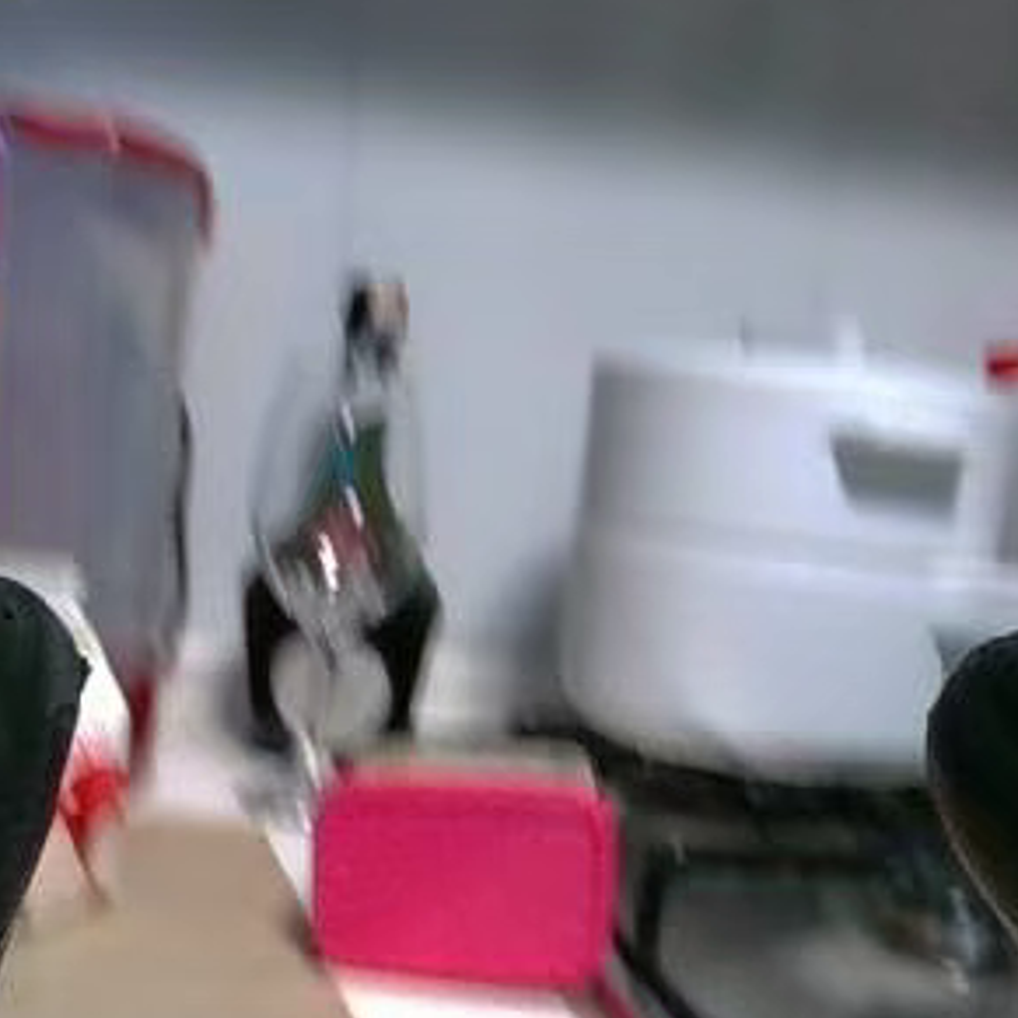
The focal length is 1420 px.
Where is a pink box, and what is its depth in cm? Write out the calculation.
Position in the image: (460, 869)
Endpoints: (317, 858), (614, 878)
Size in the image = sqrt((614 - 317)**2 + (878 - 858)**2) = 298 px
True size ~ 9.2 cm
Distance from the camera = focal length * true size / size in the image = 1420 * 9.2 / 298 = 43.8 cm
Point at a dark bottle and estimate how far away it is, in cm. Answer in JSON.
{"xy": [376, 320], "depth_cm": 69.7}
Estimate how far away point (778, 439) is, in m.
0.58
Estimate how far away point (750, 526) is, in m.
0.59
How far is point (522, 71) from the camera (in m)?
0.81
